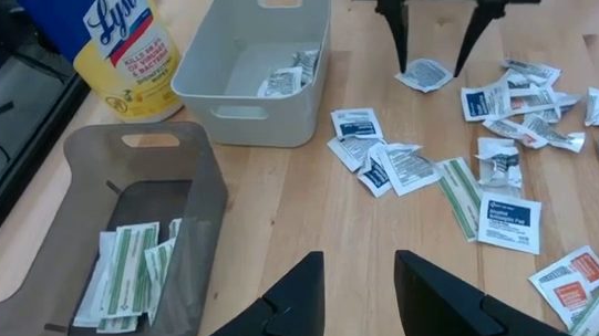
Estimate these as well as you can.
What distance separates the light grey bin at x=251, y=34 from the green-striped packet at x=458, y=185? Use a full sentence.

Taking depth into account, the light grey bin at x=251, y=34 and the green-striped packet at x=458, y=185 are 335 mm apart.

